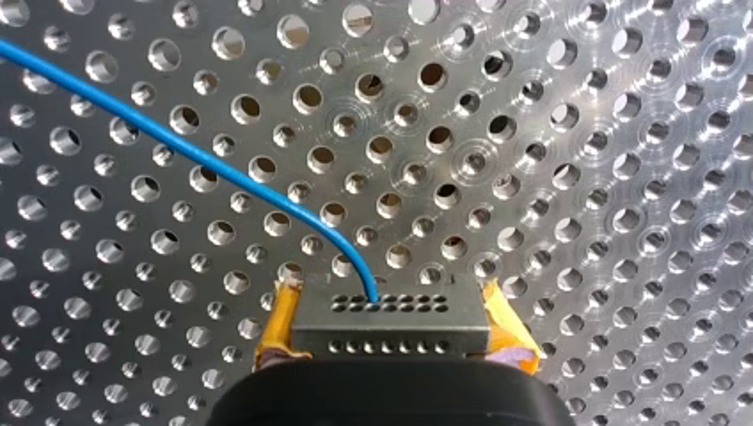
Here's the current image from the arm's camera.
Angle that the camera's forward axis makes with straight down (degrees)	22
